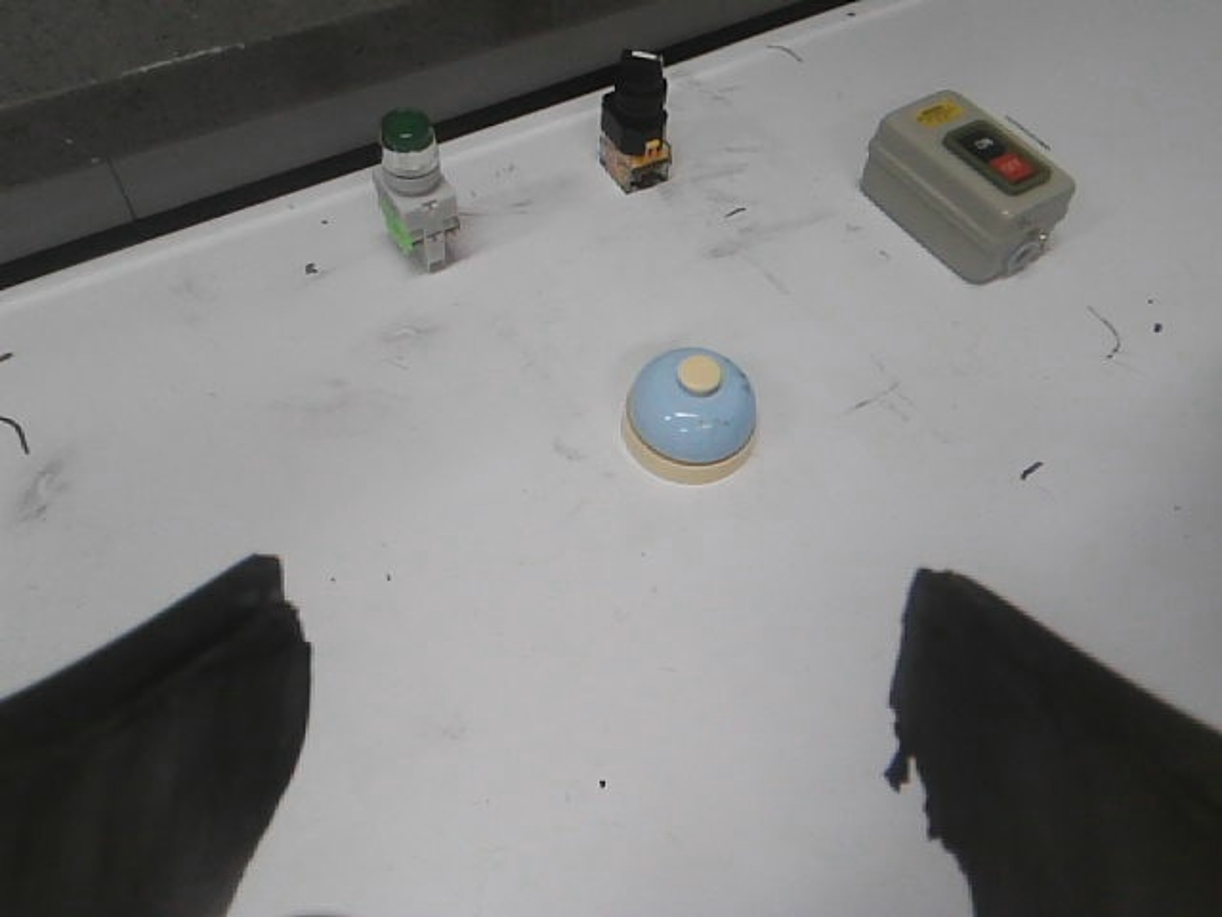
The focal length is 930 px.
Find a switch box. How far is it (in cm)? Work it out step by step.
Pixel: (948, 172)
Endpoints: (881, 124), (1044, 247)
Apparent size = sqrt((1044 - 881)^2 + (247 - 124)^2) = 204 px
Real size ≈ 10.9 cm
Depth = focal length * real size / apparent size = 930 * 10.9 / 204 = 49.7 cm
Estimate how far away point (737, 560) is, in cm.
40.4
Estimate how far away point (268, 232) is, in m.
0.502
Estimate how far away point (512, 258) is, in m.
0.502
